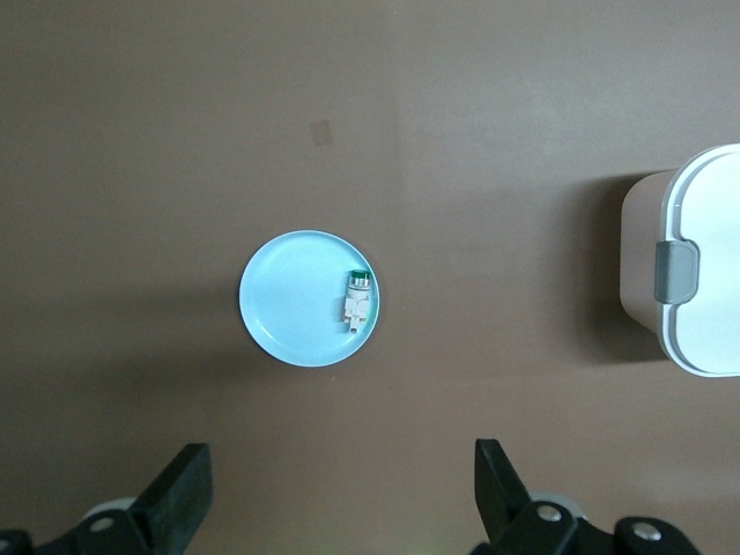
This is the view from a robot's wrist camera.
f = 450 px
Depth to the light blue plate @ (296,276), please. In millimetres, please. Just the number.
599
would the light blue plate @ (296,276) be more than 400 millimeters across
No
